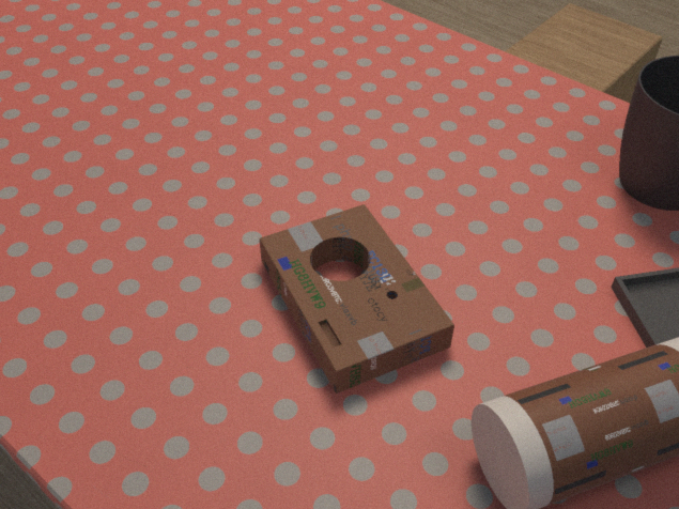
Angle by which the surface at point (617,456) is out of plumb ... 29°
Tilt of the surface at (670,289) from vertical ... 90°
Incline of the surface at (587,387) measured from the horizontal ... 16°
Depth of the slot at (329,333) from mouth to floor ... 0.4cm
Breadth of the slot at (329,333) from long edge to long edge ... 0.7cm
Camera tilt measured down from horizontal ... 46°
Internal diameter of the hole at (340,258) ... 4.4cm
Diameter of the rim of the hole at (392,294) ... 0.8cm
